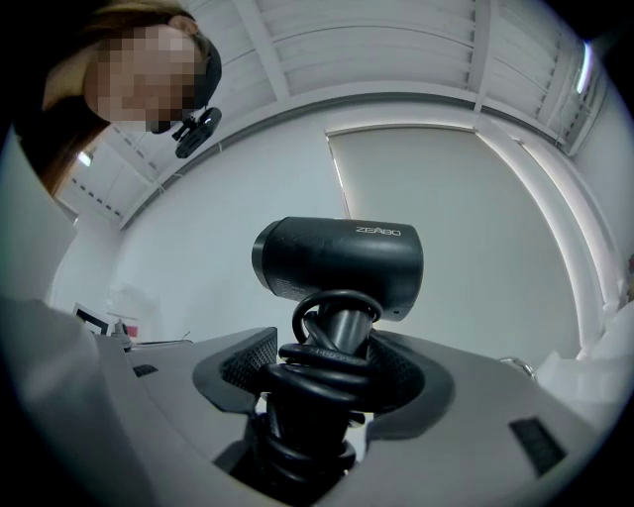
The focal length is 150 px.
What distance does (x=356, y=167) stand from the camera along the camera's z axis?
837 mm

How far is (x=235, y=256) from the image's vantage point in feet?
1.81

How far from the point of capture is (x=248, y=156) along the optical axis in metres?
0.93

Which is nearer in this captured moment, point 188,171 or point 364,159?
point 364,159

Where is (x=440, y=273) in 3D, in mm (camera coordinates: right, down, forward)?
(488, 80, 499)

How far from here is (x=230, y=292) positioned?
0.50 m

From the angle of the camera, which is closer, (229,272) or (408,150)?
(229,272)

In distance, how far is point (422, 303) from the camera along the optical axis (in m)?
0.48

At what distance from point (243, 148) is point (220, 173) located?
12.76 inches

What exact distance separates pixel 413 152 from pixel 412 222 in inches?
23.76

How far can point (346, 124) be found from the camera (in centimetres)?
98.7

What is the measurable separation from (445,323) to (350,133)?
1.40 meters

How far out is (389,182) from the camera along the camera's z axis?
2.411 ft

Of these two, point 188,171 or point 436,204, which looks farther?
point 188,171

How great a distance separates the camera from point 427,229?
0.58 metres

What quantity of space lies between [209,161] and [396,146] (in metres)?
1.69

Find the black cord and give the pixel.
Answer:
[317,369]

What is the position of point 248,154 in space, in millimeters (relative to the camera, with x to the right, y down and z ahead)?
(-529, -745, 947)
